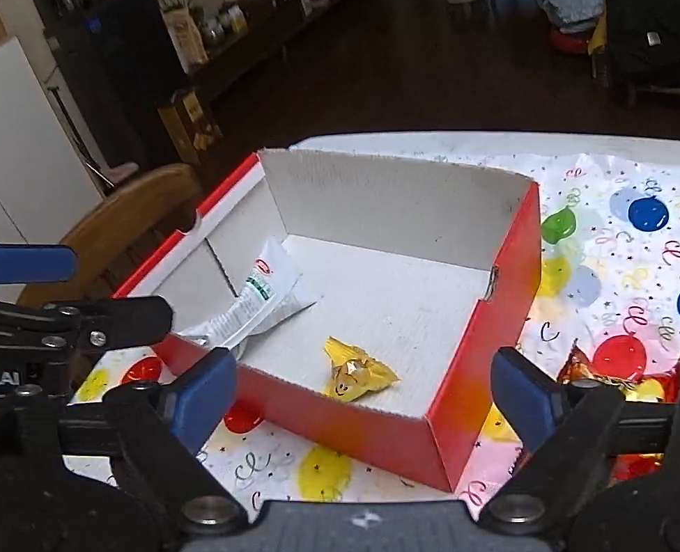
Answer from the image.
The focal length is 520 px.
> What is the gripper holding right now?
Nothing; it is open and empty.
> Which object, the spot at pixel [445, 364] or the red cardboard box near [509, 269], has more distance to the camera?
spot at pixel [445, 364]
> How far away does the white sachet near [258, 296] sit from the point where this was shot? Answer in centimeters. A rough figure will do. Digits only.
43
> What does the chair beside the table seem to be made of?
Wood
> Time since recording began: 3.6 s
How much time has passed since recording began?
3.6 s
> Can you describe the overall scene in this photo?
An open box with red outer sides and a pale interior sits on a table covered with a balloon-patterned cloth. Inside it are a white packet and a small yellow wrapped item. A wooden chair and a dark floor are visible behind, and black gripper fingers with blue pads are in the foreground.
